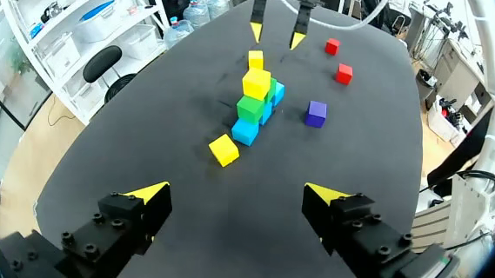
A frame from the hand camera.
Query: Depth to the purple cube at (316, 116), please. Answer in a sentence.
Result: It's 0.272m away.
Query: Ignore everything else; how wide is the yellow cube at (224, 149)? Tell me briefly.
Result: About 0.031m, judging by the image.
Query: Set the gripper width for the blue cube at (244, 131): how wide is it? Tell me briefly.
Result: 0.036m or so.
